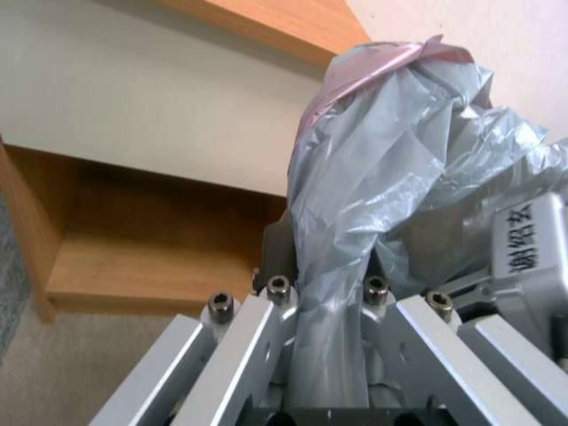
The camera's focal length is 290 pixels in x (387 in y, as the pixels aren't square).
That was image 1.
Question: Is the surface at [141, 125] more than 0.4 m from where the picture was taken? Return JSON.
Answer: {"answer": false}

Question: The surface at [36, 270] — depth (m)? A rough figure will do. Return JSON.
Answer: {"answer_m": 0.40}

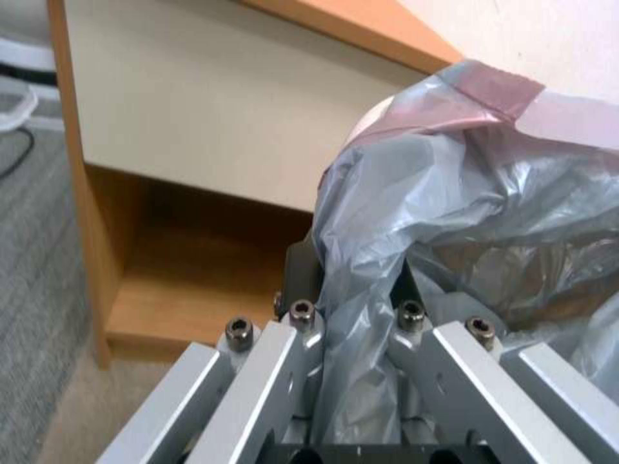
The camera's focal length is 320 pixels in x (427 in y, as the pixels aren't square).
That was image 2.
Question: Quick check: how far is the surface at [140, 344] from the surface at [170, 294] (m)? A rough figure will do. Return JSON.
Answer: {"answer_m": 0.07}

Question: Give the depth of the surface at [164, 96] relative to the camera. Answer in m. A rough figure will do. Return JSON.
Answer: {"answer_m": 0.29}

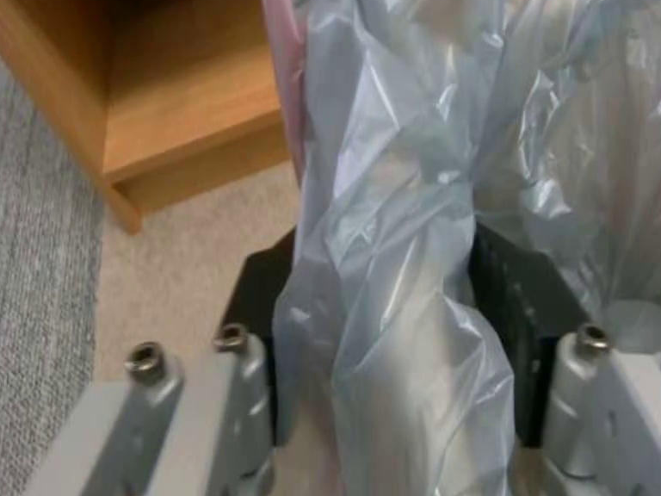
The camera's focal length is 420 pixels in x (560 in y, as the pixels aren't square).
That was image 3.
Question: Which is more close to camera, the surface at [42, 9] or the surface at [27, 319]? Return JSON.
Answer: {"answer": "surface at [42, 9]"}

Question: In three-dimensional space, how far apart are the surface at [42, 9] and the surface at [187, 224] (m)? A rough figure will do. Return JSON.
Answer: {"answer_m": 0.19}

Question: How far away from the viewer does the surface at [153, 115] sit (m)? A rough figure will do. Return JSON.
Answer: {"answer_m": 0.43}

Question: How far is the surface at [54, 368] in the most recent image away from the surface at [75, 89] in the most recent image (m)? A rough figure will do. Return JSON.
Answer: {"answer_m": 0.20}

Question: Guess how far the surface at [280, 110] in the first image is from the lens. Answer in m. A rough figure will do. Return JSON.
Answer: {"answer_m": 0.32}

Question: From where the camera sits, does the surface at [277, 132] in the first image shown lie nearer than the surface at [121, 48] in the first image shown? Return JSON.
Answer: {"answer": false}

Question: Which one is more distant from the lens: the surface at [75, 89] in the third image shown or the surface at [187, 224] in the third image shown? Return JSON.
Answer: {"answer": "surface at [187, 224] in the third image shown"}

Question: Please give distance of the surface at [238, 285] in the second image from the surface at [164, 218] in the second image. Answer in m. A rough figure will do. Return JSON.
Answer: {"answer_m": 0.18}

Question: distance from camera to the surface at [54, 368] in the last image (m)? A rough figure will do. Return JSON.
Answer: {"answer_m": 0.41}

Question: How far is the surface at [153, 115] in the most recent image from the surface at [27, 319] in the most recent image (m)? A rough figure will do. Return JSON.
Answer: {"answer_m": 0.20}

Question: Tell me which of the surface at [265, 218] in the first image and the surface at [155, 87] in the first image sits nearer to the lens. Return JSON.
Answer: {"answer": "surface at [155, 87] in the first image"}

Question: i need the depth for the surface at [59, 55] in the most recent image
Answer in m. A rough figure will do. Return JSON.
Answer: {"answer_m": 0.38}

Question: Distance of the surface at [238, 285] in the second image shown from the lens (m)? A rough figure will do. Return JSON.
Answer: {"answer_m": 0.56}

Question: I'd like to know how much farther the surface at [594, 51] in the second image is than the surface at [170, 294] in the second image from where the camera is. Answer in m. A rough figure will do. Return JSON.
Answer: {"answer_m": 0.21}

